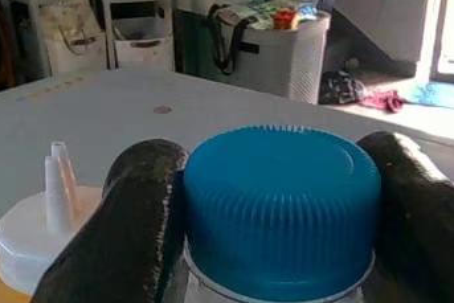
Side to side, the width of the blue cap @ <282, 197> is about 28mm.
